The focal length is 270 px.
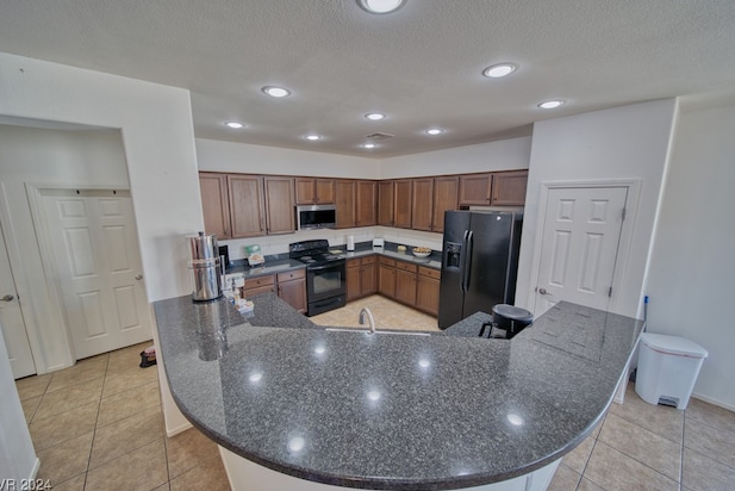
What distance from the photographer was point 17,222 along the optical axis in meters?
2.57

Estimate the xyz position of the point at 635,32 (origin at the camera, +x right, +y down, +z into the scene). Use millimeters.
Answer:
(1183, -939, 1214)

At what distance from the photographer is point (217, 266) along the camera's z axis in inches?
77.9

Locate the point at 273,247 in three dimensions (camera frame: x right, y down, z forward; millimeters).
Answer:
(-1485, 29, 4298)

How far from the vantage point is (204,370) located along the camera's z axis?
1177 millimetres

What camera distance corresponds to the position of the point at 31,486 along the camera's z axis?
1.68 metres

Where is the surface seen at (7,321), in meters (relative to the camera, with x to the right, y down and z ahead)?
(-3.47, 0.73, 2.62)

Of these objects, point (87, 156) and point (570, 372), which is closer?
point (570, 372)

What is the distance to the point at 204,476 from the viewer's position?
5.88 feet

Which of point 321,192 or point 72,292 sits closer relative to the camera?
point 72,292

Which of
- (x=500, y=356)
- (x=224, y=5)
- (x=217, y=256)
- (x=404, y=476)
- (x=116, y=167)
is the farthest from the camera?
(x=116, y=167)

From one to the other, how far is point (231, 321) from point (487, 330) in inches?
70.2

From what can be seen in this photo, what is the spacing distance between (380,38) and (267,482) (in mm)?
2071

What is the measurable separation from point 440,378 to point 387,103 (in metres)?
1.94

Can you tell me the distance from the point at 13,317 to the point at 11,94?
8.12 ft

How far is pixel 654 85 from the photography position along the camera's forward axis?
70.6 inches

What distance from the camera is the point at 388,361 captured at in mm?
1237

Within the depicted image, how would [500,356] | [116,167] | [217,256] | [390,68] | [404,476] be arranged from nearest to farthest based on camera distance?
[404,476]
[500,356]
[390,68]
[217,256]
[116,167]

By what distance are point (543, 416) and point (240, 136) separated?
12.2ft

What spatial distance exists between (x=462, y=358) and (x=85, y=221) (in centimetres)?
395

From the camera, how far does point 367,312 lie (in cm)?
150

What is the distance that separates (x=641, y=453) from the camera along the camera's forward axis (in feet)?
6.53
